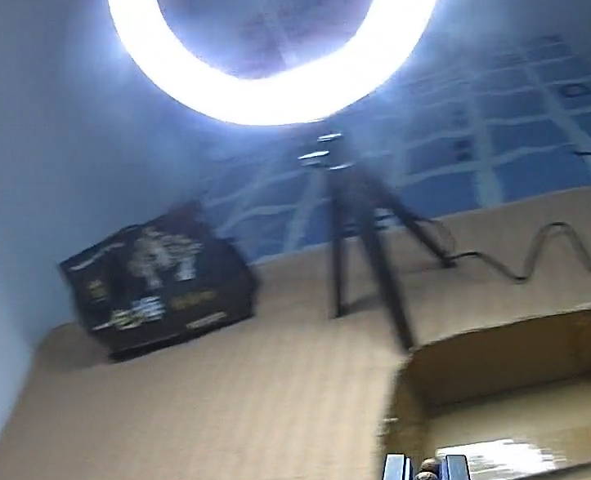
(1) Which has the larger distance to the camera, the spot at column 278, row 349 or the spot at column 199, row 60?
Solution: spot at column 278, row 349
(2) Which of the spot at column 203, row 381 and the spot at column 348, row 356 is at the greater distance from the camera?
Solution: spot at column 203, row 381
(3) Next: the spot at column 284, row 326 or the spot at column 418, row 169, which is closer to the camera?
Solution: spot at column 284, row 326
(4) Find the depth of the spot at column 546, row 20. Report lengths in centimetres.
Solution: 134.1
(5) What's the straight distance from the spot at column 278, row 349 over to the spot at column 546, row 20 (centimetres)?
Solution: 139.3
